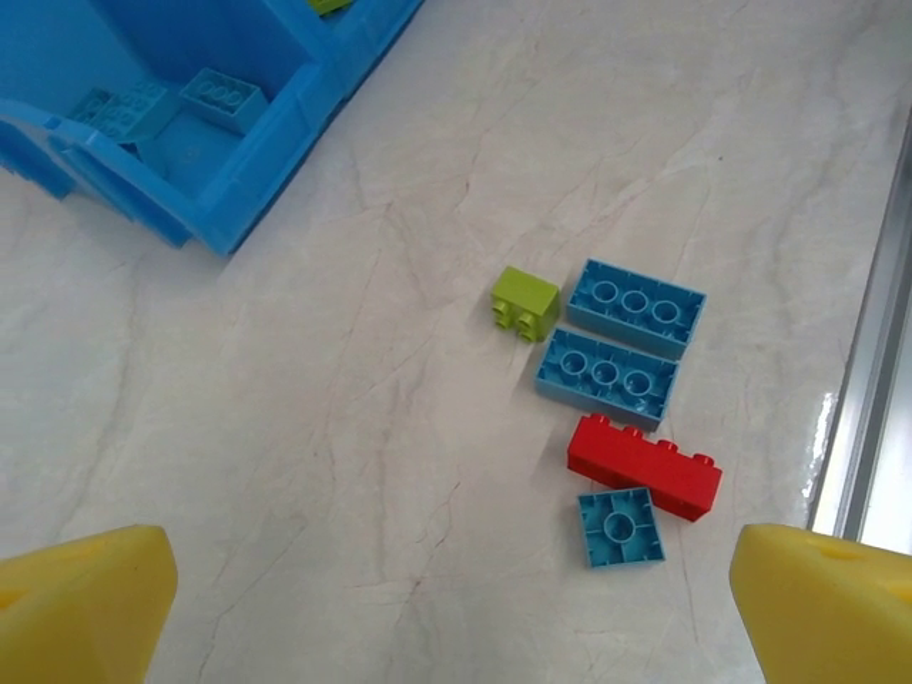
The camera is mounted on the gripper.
**Output the position of the small light blue square relative to the camera: x, y, z in m, axes x forward, y right, z up.**
(0.249, 0.077, -0.082)

